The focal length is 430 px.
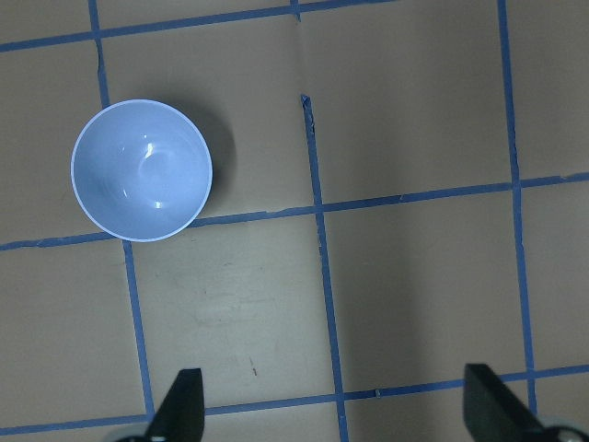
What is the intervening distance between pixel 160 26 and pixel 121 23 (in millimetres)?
46

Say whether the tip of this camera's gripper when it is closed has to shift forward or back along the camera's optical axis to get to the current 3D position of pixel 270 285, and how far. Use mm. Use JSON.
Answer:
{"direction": "forward", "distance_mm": 354}

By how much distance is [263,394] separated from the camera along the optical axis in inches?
20.58

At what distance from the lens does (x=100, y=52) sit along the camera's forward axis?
0.498m

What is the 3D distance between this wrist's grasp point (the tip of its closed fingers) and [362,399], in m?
0.402

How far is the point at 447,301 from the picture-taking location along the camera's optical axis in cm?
51.5

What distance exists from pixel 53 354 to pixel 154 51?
0.387 m

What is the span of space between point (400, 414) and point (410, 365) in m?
0.063

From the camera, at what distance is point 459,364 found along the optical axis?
0.520m

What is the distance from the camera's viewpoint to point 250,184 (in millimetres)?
508

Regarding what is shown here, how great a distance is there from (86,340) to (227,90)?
347mm

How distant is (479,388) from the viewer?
13.3cm

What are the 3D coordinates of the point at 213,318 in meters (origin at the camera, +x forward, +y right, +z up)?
(0.517, -0.104, -0.119)

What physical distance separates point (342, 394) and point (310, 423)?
0.053 metres

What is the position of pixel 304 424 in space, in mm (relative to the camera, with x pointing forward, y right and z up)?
(524, 7, -252)

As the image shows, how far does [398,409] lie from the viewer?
20.58 inches

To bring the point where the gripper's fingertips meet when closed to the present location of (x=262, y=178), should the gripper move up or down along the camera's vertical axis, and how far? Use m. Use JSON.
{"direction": "up", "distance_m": 0.109}

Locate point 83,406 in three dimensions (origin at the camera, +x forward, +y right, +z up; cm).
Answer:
(52.5, -26.6, -23.1)

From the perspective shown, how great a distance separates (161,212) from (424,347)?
35.5 cm

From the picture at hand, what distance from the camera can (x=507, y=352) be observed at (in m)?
0.519

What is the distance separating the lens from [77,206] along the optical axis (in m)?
0.509

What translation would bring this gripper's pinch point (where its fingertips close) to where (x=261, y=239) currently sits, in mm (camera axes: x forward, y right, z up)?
(351, -56, 35)
